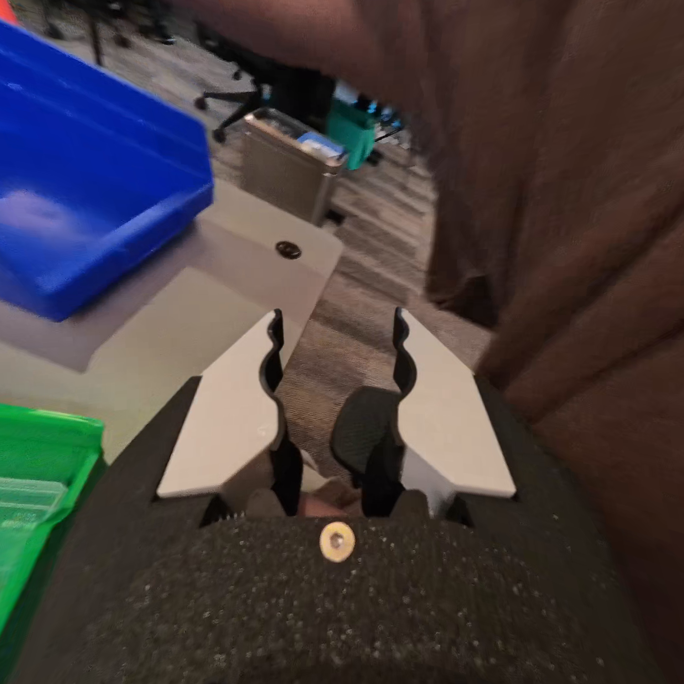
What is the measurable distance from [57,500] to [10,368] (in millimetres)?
105

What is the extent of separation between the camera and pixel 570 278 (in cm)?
10.1

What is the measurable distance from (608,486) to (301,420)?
90.4cm

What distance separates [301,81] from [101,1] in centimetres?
199.5

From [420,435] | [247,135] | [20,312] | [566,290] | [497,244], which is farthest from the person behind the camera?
[247,135]

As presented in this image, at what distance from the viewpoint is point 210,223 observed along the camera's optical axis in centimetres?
35.0

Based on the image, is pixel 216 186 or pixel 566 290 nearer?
pixel 566 290

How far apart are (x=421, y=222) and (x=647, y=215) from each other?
2151mm

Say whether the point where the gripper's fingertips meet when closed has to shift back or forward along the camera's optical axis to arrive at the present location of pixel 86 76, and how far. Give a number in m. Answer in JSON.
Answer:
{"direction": "forward", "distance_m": 0.110}

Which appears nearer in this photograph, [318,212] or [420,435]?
[420,435]

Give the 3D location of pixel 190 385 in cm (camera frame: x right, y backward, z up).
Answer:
(-4.7, -8.8, -1.3)

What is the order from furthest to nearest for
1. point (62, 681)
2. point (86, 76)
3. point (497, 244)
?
point (86, 76) > point (497, 244) > point (62, 681)

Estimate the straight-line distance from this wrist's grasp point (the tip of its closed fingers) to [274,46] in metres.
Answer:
0.203

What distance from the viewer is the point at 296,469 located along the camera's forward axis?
214mm

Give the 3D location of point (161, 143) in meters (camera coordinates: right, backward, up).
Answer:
(-0.183, -0.291, 0.201)

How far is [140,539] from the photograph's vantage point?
0.053 meters

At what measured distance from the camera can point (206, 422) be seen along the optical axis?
0.076m

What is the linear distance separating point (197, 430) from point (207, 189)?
1.053 feet

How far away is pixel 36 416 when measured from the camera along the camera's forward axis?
109 millimetres

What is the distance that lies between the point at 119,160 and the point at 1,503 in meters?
0.326

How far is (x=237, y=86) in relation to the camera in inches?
88.56

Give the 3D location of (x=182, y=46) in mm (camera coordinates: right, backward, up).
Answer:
(-1300, -2334, 2406)

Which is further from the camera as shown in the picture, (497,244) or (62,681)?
(497,244)

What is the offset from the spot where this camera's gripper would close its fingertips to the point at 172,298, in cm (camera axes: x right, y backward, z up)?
(-16.2, -12.2, 2.7)

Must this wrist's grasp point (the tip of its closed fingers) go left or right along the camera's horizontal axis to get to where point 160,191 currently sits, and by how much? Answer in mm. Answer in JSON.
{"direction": "left", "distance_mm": 205}

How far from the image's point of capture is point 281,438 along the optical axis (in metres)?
0.072

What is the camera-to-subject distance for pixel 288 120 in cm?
124.8
